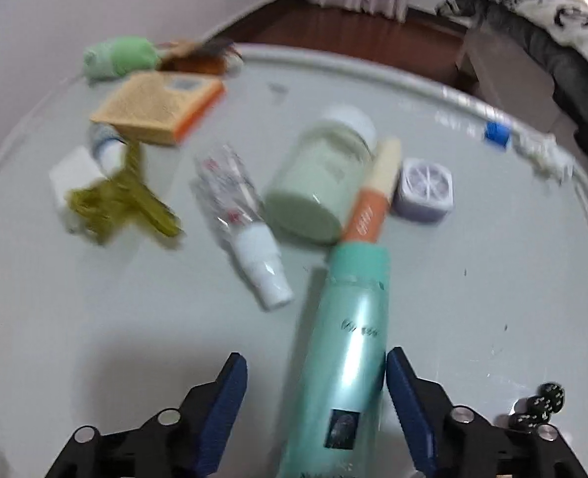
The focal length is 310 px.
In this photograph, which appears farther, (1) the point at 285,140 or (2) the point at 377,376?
(1) the point at 285,140

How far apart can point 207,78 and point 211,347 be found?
194 millimetres

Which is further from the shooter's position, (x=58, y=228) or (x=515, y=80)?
(x=515, y=80)

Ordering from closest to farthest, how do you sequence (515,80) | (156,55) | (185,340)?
(185,340), (156,55), (515,80)

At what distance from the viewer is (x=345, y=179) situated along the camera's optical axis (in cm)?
13.5

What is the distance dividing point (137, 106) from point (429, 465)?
26.6 centimetres

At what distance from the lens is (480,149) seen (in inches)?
7.78

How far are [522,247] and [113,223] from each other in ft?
0.821

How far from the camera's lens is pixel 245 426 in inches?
4.23

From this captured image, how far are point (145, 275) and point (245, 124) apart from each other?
0.121 meters

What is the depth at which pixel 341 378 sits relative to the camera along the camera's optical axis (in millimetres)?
101

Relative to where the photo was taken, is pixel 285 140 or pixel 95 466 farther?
pixel 285 140

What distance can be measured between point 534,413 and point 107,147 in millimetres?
293

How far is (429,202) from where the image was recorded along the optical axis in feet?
0.491

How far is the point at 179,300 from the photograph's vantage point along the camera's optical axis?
13.8 centimetres

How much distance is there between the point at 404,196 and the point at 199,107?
0.150m

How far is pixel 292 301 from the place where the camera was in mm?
138

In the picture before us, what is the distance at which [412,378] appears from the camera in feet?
0.282

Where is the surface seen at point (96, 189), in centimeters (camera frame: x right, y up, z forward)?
(-11.7, 3.4, 15.2)

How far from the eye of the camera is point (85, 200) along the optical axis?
14.7 centimetres

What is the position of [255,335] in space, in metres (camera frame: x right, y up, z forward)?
(-0.017, -0.042, 0.129)

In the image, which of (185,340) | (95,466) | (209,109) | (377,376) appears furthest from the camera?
(209,109)

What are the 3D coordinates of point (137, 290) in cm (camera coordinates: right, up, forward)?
(-8.1, -2.4, 14.1)
